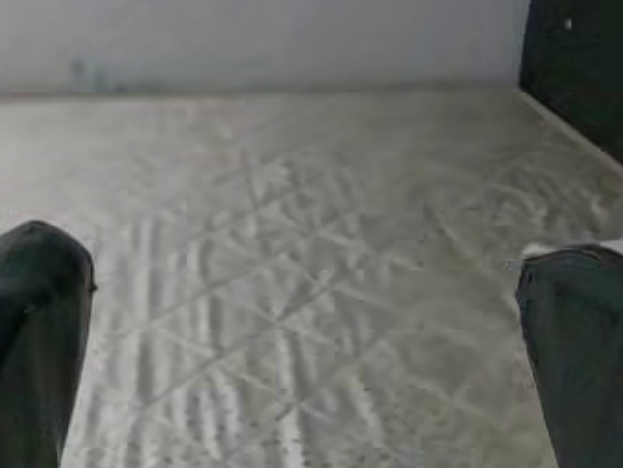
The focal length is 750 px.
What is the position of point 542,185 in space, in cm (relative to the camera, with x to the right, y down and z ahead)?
(33.7, -7.1, 114.3)

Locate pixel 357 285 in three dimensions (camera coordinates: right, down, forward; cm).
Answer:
(5.2, 6.0, 89.2)

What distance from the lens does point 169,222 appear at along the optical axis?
0.997 m

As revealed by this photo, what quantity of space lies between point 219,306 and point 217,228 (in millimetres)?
176

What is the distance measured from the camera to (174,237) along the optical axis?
96.4cm

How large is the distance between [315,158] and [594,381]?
3.684ft

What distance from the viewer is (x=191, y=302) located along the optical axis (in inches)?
33.14

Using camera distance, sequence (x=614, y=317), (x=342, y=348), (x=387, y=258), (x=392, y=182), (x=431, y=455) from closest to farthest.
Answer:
(x=614, y=317)
(x=431, y=455)
(x=342, y=348)
(x=387, y=258)
(x=392, y=182)

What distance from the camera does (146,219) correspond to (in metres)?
1.005

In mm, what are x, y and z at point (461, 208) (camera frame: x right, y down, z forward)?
(206, -37, 1074)

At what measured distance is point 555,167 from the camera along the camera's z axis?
1.203m

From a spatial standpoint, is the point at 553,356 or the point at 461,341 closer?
the point at 553,356

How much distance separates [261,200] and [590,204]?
464 mm

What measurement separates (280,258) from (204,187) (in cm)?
21.8

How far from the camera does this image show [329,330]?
0.813 meters

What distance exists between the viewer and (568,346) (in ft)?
0.306

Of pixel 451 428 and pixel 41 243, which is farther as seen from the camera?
pixel 451 428

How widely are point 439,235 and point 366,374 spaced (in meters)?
0.305

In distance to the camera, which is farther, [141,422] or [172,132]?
[172,132]

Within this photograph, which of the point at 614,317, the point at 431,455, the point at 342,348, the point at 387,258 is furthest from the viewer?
the point at 387,258

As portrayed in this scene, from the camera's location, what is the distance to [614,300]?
84 millimetres

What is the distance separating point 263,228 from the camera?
3.262 ft

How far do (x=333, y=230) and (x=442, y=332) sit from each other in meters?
0.235
